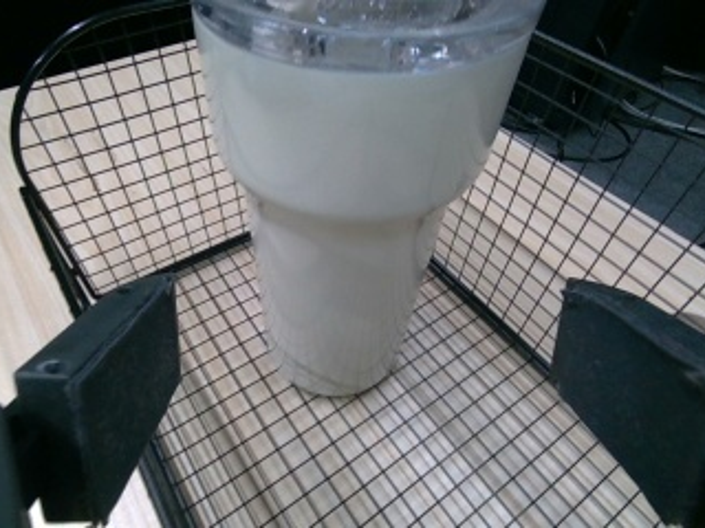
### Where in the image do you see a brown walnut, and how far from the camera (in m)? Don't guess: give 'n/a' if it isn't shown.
n/a

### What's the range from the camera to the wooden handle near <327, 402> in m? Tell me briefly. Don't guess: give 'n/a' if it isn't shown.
n/a

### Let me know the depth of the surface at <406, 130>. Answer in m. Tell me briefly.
Somewhere near 0.120 m.

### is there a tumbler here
Yes

